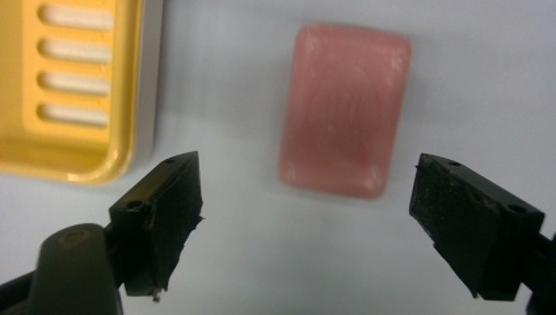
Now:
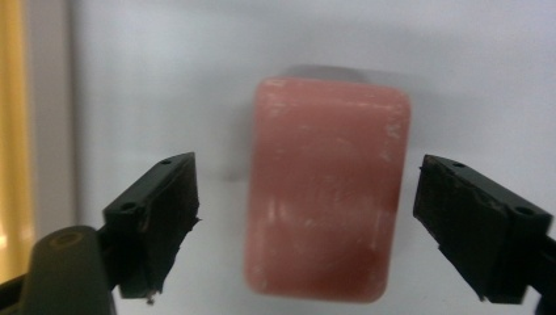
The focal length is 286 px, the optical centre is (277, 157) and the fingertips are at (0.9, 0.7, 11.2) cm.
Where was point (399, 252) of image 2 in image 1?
[396, 168]
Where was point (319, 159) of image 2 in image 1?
[341, 81]
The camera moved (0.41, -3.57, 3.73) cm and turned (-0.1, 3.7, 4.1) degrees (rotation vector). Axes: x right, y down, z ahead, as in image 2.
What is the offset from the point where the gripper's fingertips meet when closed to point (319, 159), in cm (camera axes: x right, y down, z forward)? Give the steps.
Same point in image 1: (341, 81)
Lens distortion: small
Without the rotation = (341, 81) rotated by (0.1, -3.7, -4.1) degrees = (316, 78)
Disparity in y = 78 - 159 = -81 px
Pixels from centre = 78 - 157 = -79 px
Depth = (focal length * move down - pixels from centre * move ahead) / disparity = (286 * (-3.57) - (-79) * 3.73) / (-81) = (-1021.02 - (-294.67)) / (-81) = -726.35 / (-81) = 9.0 cm
Right of the camera = (x - centre x) * depth / focal length = (319 - 277) * 9.0 / 286 = 1.3 cm
Down from the camera = (y - centre y) * depth / focal length = (159 - 157) * 9.0 / 286 = 0.1 cm
From the fingertips = (right, down, depth) - fingertips = (1.3, 0.1, 9.0) - (0.9, 0.7, 11.2) = (0.4, -0.6, -2.2) cm
Between the fingers? maybe
